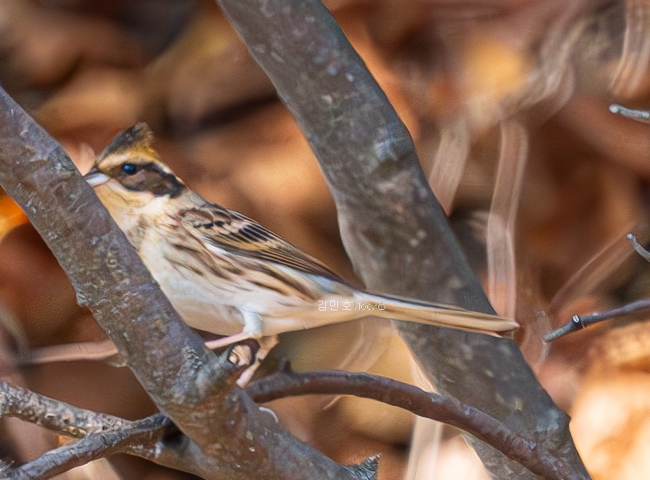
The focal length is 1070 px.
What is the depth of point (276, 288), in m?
0.365
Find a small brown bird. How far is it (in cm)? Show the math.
Position in the image: (235, 259)
Endpoints: (85, 176), (511, 329)
Apparent size = sqrt((511 - 85)^2 + (329 - 176)^2) = 453 px
Real size: about 15.5 cm
Distance from the camera = focal length * real size / apparent size = 1070 * 15.5 / 453 = 36.6 cm
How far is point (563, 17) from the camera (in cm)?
49.4
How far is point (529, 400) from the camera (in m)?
0.393
